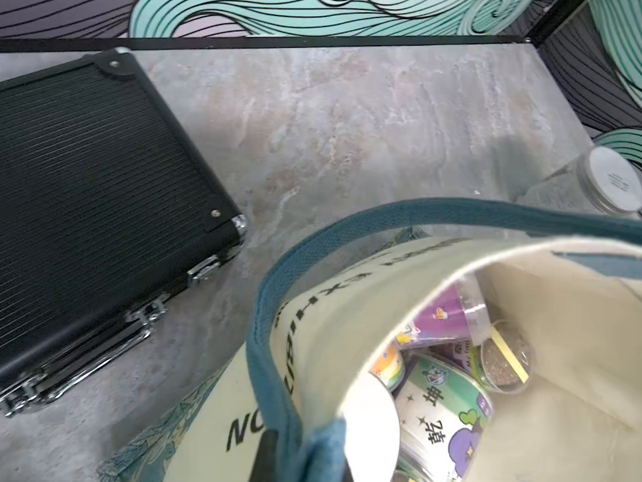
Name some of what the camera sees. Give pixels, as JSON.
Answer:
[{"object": "blue strap", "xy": [495, 216]}]

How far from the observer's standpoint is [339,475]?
0.227 feet

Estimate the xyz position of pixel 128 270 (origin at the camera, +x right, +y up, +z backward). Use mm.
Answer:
(-143, -21, -236)

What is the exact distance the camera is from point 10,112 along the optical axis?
246 millimetres

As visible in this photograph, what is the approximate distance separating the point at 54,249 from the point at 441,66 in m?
0.582

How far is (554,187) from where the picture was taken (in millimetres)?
455

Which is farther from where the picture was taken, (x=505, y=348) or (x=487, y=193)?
(x=487, y=193)

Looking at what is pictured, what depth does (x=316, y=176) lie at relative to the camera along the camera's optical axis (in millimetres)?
405

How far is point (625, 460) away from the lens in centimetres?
24.1

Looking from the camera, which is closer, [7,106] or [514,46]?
[7,106]

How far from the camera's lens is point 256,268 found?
335mm

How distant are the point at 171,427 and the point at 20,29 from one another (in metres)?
0.422

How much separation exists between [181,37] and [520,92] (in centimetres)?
56.1

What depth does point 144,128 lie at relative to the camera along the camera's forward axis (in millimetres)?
280

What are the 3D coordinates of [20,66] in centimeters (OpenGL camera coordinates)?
(-31.2, 16.9, -32.6)

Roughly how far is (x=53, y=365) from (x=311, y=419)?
0.772 ft

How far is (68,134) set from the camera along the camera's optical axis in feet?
0.838

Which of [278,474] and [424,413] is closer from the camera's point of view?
[278,474]
